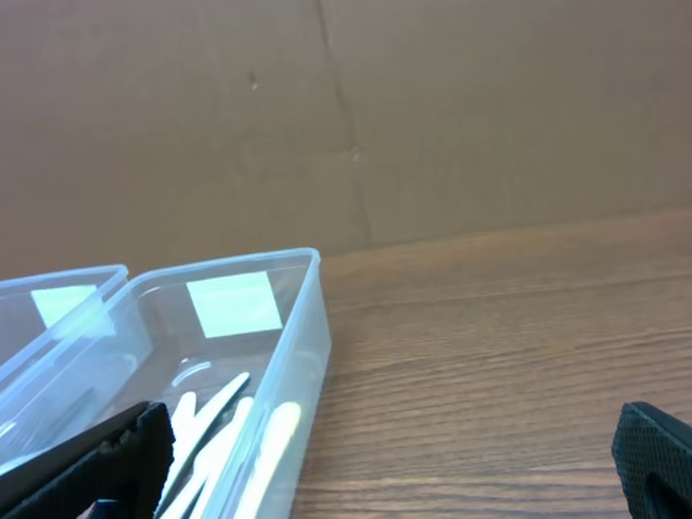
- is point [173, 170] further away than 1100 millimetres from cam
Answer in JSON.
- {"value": false}
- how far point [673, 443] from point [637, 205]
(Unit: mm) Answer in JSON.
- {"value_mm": 593}
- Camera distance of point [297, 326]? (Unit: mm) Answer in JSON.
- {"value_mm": 327}
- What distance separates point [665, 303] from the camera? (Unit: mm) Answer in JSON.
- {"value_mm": 389}
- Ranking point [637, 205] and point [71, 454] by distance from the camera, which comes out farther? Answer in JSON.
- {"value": "point [637, 205]"}
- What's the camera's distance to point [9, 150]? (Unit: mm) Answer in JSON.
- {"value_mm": 665}
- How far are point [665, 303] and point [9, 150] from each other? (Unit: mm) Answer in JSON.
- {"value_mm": 806}
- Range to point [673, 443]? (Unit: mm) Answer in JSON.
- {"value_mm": 71}
